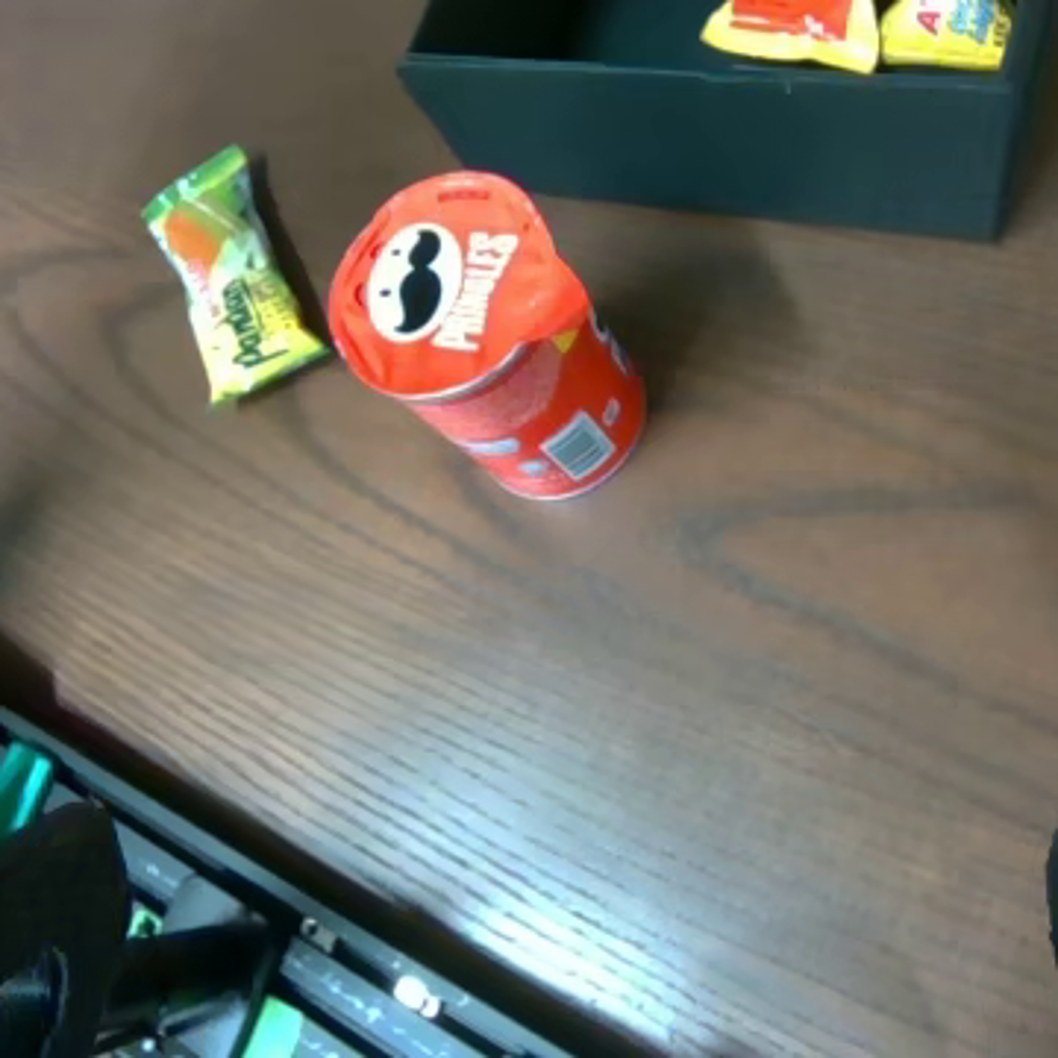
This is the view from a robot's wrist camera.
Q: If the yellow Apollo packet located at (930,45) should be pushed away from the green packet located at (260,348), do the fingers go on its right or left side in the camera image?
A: left
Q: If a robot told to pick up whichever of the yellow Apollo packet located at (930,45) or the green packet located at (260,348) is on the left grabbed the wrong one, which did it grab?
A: the yellow Apollo packet
